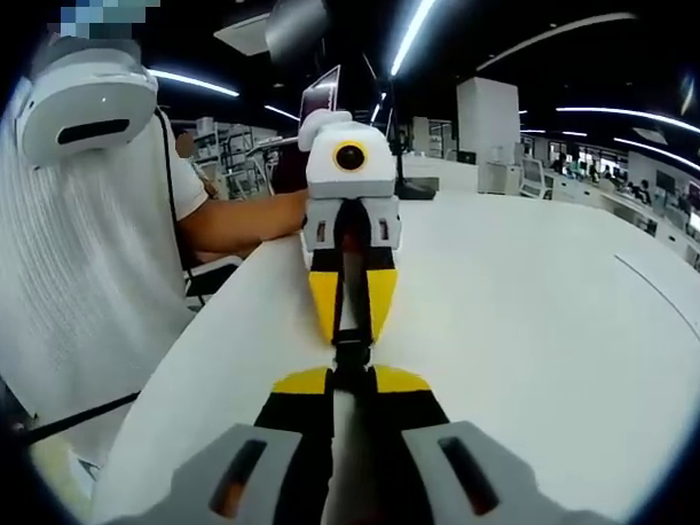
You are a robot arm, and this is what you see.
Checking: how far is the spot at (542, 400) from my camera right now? 0.092 m
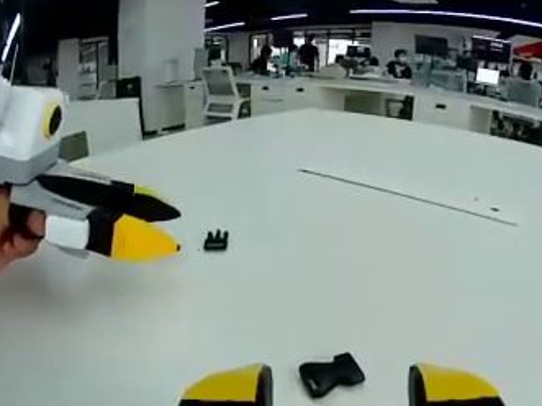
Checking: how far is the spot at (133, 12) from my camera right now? 4.374 m
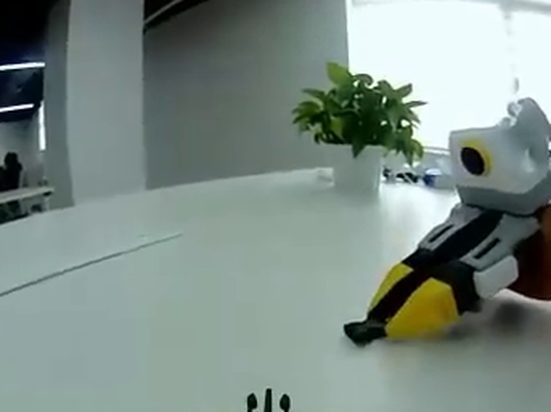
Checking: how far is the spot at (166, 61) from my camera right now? 3.319 m
